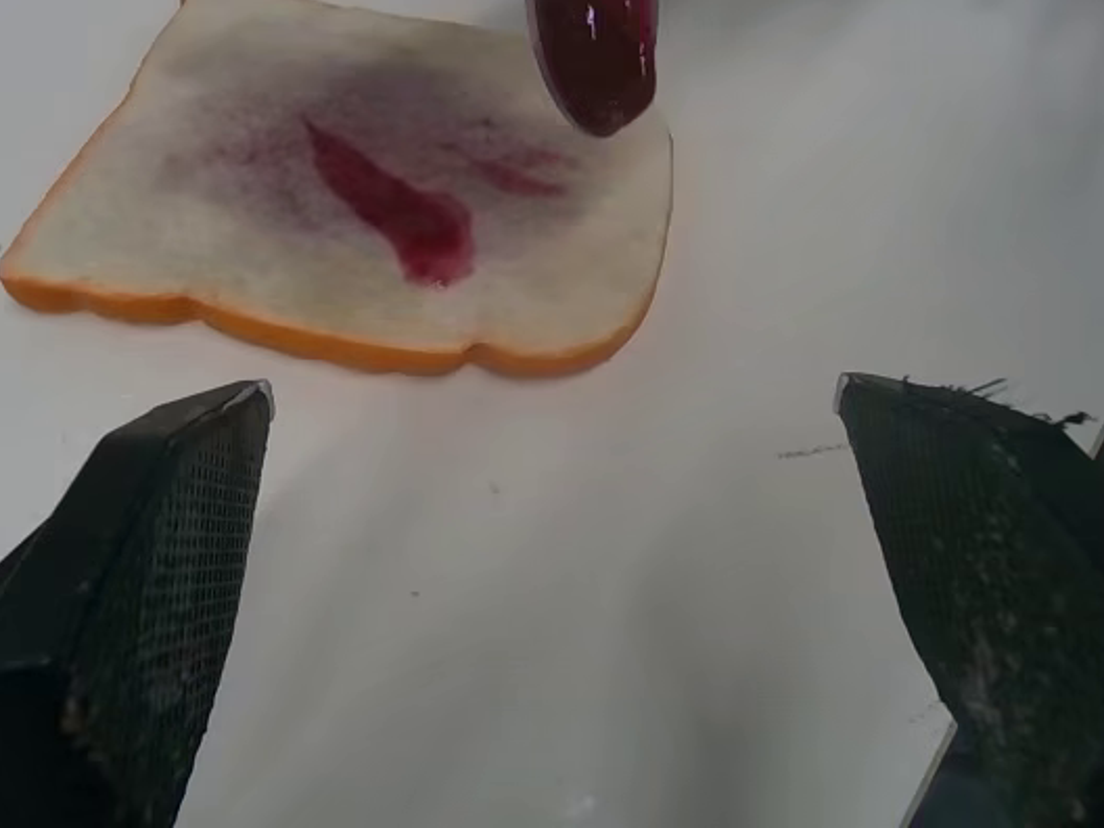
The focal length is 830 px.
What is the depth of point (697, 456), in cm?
15.5
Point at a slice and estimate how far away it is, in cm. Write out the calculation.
Pixel: (356, 189)
Endpoints: (91, 138), (664, 240)
Apparent size = √((664 - 91)² + (240 - 138)²) = 582 px
Actual size ≈ 12.7 cm
Depth = focal length · actual size / apparent size = 830 · 12.7 / 582 = 18.1 cm
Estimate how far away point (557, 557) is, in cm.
14.3
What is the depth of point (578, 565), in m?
0.14
